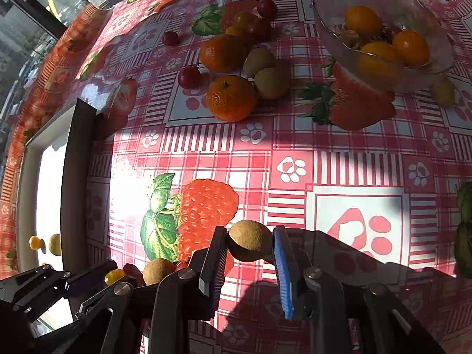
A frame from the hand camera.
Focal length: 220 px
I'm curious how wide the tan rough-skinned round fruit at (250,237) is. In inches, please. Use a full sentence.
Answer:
The estimated width of the tan rough-skinned round fruit at (250,237) is 0.9 in.
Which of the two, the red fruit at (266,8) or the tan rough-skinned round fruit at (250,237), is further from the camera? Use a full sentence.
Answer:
Given the red fruit at (266,8) and the tan rough-skinned round fruit at (250,237), the farther one from the lens is the red fruit.
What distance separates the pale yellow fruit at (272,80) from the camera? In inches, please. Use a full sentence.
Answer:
The pale yellow fruit at (272,80) has a depth from the camera of 5.7 in.
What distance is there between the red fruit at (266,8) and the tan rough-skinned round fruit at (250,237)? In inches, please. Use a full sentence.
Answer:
The red fruit at (266,8) and the tan rough-skinned round fruit at (250,237) sit about 8.6 in from each other.
